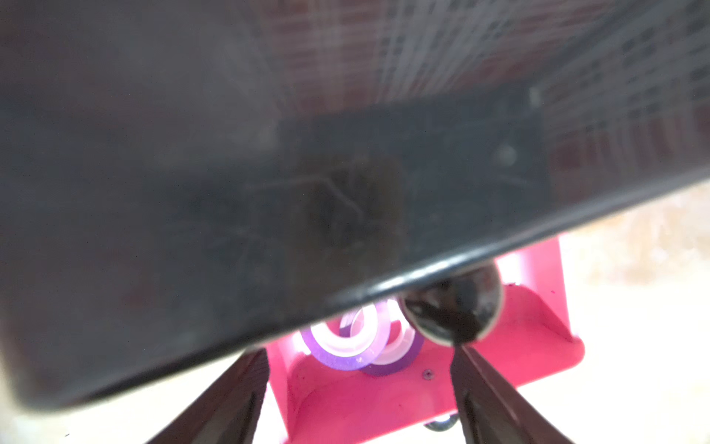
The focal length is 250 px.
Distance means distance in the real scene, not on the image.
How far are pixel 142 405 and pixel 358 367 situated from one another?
0.212 meters

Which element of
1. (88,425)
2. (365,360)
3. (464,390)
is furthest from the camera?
(88,425)

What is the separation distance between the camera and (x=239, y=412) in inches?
3.11

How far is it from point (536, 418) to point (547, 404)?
245 mm

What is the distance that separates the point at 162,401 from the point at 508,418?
0.905 feet

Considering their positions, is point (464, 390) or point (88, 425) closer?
point (464, 390)

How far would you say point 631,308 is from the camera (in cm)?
22.9

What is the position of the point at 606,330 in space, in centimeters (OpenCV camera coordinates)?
(22.9, 9.6, 22.9)

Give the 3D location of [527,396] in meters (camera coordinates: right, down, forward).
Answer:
(0.158, 0.154, 0.231)

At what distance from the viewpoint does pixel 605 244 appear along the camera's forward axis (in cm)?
22.4

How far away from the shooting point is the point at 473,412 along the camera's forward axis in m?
0.082

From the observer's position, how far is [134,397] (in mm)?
214

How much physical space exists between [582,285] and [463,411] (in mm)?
216

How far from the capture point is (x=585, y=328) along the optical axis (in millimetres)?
228

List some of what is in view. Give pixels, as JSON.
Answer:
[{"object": "purple rings", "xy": [337, 345]}]

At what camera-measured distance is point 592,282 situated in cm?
22.5

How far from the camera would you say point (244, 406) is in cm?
8.2

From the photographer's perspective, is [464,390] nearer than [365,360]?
Yes
